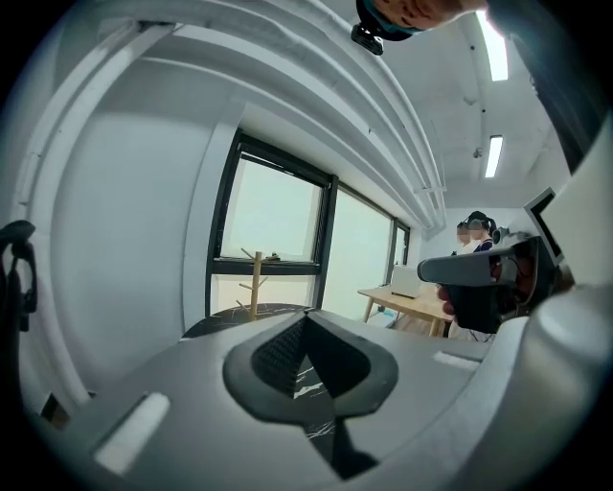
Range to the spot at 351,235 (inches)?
65.4
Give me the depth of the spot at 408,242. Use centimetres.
291.9
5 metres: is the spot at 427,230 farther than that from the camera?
Nope
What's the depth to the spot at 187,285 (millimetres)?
474
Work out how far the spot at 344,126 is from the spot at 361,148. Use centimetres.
30.0
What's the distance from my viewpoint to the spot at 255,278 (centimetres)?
44.1
